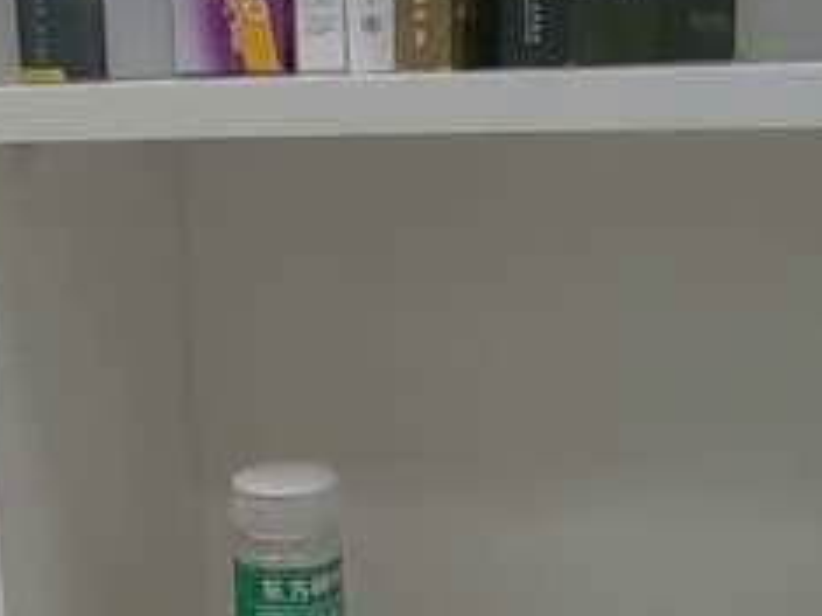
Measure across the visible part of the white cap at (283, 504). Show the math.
Real size ~ 3.8 cm
Edge pixels: (232, 504), (337, 504)
Apparent size = 337 - 232 = 105 px
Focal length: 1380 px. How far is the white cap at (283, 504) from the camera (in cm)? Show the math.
Depth = focal length * real size / apparent size = 1380 * 3.8 / 105 = 49.9 cm
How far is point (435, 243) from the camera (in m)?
0.667
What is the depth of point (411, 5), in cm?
45.0
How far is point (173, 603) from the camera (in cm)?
69.6
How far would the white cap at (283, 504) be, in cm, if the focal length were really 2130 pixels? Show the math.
Depth = focal length * real size / apparent size = 2130 * 3.8 / 105 = 77.1 cm
